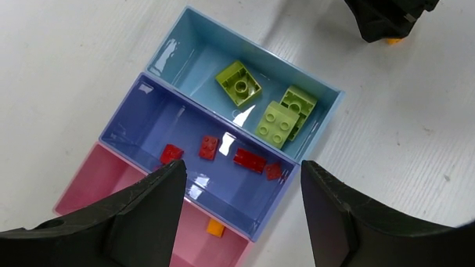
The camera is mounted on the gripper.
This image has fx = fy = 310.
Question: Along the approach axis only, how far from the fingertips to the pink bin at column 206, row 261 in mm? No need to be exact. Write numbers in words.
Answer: sixteen millimetres

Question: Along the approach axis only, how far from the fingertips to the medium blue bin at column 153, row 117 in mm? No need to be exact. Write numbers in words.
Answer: one hundred forty-five millimetres

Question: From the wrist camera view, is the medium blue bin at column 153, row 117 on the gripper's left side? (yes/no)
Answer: yes

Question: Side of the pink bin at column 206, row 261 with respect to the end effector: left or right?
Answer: left

